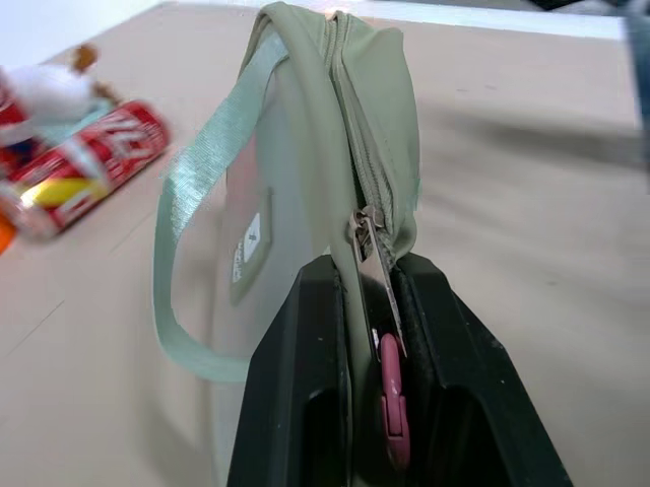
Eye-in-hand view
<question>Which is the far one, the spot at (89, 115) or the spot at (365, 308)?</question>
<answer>Of the spot at (89, 115) and the spot at (365, 308), the camera is farther from the spot at (89, 115).</answer>
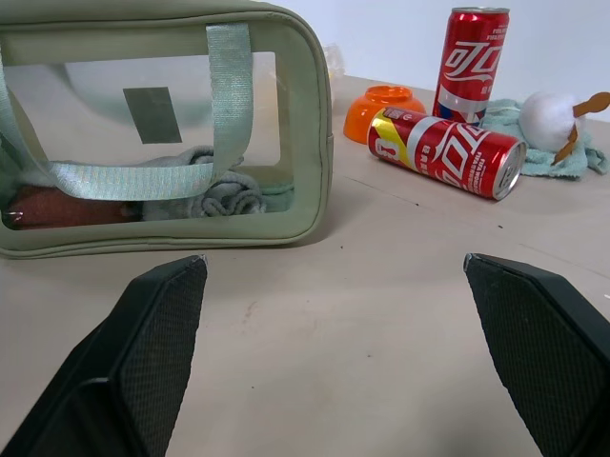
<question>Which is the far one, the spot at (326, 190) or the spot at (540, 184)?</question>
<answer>Of the spot at (326, 190) and the spot at (540, 184), the camera is farther from the spot at (540, 184).</answer>
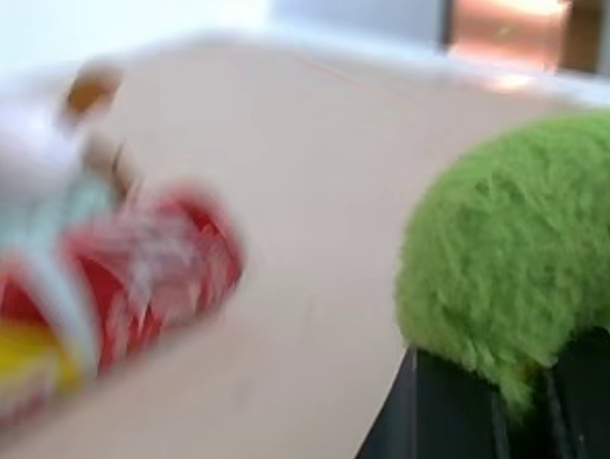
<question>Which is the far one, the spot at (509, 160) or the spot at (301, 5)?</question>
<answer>Of the spot at (509, 160) and the spot at (301, 5), the camera is farther from the spot at (301, 5).</answer>
